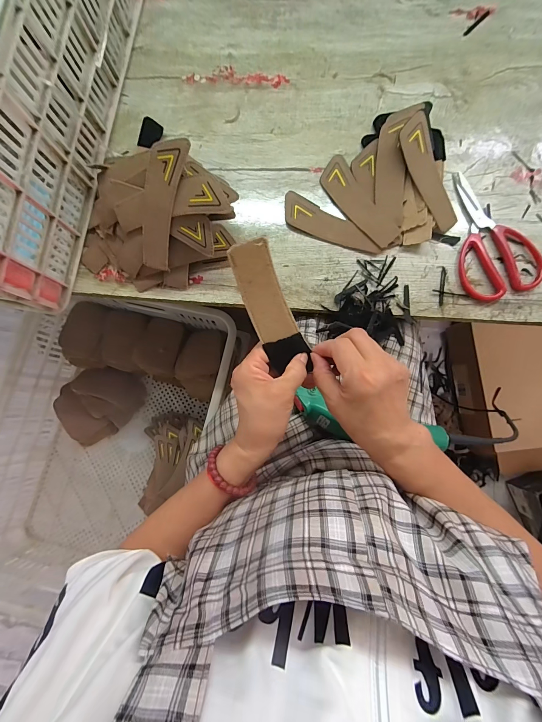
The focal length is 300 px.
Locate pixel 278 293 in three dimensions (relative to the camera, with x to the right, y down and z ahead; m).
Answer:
(0.007, -0.062, 0.278)

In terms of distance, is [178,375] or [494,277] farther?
[178,375]

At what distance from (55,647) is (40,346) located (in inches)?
26.14

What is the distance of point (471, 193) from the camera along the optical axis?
1.435 ft

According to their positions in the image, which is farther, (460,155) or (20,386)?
(20,386)

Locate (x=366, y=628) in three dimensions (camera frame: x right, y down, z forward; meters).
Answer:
(0.055, 0.154, 0.173)

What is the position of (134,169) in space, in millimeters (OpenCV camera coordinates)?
(-175, -245, 385)

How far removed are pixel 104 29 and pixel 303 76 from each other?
303mm

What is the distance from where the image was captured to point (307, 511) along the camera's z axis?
0.21 meters

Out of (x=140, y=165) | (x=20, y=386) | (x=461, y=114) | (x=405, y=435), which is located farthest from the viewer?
(x=20, y=386)

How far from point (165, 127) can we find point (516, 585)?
0.69 m

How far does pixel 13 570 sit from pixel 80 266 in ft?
2.15

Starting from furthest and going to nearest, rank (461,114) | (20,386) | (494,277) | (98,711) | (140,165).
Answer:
(20,386)
(461,114)
(494,277)
(140,165)
(98,711)

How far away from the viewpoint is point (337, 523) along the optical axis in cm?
20.2

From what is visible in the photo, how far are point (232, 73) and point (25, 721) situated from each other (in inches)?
28.80

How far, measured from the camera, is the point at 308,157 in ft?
1.52

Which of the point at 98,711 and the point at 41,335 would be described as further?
the point at 41,335

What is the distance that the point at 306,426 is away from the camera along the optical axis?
1.364ft

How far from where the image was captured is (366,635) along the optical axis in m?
0.17

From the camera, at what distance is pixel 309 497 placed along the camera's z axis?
0.23 m

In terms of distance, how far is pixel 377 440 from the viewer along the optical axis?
26.6cm

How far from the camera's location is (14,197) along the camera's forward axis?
1.145 ft

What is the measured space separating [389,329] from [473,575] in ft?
0.99
